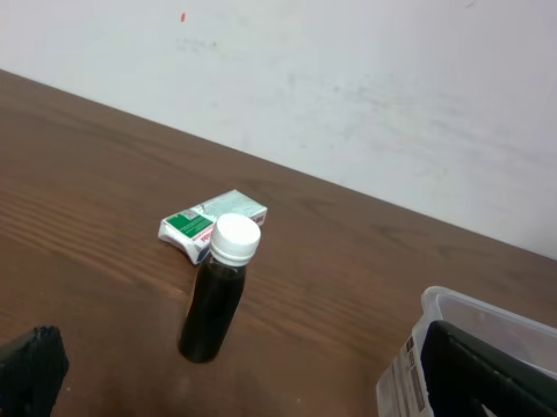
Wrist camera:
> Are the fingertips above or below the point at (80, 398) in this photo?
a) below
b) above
b) above
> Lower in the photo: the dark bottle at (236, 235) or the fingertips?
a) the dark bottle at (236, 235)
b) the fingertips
b) the fingertips
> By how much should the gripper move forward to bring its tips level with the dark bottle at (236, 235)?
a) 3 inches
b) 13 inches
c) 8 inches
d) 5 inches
d) 5 inches
